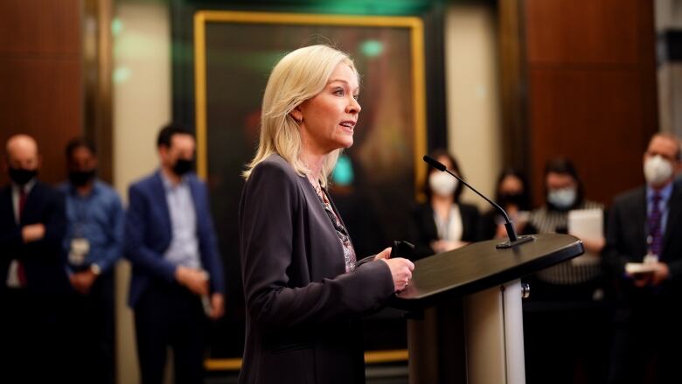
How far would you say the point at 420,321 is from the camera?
1.71 meters

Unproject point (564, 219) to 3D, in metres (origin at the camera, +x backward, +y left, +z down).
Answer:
(-4.35, -1.28, 0.16)

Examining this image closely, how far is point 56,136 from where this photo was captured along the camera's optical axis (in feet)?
15.9

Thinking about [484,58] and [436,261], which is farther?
[484,58]

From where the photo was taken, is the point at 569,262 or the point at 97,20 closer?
the point at 569,262

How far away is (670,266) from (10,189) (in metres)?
3.42

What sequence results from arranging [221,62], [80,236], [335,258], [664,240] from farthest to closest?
[221,62] → [80,236] → [664,240] → [335,258]

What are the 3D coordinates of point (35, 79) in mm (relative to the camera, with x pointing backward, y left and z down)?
(-4859, 1960, -724)

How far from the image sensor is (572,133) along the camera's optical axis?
18.1 feet

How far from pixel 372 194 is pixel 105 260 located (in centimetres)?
199

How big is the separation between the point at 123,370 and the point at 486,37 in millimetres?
3663

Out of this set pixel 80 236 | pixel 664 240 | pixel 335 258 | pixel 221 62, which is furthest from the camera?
pixel 221 62

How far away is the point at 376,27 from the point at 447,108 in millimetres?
807

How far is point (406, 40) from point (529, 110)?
1.06 metres

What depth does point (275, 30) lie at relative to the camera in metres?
5.53

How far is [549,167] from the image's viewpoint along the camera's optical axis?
178 inches

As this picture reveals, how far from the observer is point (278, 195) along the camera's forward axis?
1.46 meters

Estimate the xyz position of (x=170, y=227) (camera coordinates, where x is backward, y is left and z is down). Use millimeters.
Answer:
(-3912, 878, 185)

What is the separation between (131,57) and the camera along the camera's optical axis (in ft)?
17.7

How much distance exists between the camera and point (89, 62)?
499 cm

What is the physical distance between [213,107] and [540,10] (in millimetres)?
2467

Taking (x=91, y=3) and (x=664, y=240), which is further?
(x=91, y=3)

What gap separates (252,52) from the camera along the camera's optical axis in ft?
18.0
